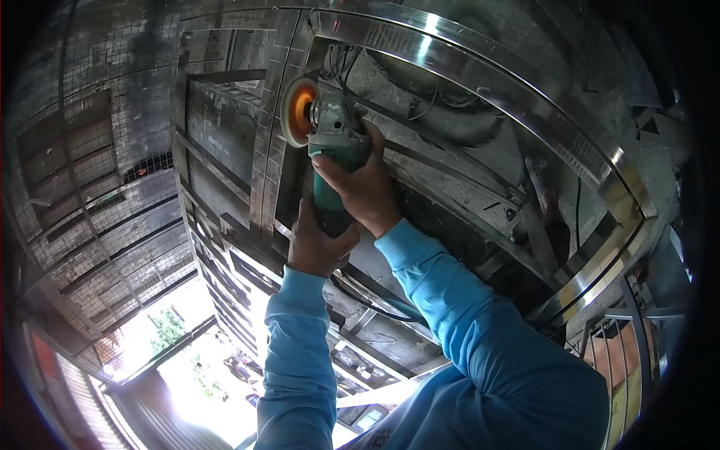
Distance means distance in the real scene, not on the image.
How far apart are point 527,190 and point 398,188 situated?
2.511 ft

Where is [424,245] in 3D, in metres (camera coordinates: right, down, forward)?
(0.101, 0.038, 0.286)

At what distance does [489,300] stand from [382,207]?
0.202 meters

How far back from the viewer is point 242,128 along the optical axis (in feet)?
1.492

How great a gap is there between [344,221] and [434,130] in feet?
2.391

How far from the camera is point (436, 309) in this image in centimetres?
28.8

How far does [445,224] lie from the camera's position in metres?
0.317

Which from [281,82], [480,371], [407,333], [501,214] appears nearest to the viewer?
[480,371]

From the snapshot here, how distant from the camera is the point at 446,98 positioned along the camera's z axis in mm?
754

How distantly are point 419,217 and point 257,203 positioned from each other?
31.4 centimetres

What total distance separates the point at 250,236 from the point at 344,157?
0.351 m

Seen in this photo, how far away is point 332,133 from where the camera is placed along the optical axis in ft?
0.857

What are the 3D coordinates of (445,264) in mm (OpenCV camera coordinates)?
(136, 67, 294)

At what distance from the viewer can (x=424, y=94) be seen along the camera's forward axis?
807 millimetres

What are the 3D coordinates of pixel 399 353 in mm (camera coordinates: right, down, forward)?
(135, 354, 508)

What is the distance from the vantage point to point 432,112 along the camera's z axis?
0.825 metres

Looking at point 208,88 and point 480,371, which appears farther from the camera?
point 208,88

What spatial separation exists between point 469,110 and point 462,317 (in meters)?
0.774

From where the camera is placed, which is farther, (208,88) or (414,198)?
(208,88)

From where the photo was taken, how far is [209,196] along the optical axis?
664 millimetres

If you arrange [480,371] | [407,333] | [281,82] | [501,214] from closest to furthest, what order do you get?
1. [480,371]
2. [281,82]
3. [407,333]
4. [501,214]

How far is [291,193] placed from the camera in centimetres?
43.2

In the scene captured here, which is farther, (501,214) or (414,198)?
(501,214)
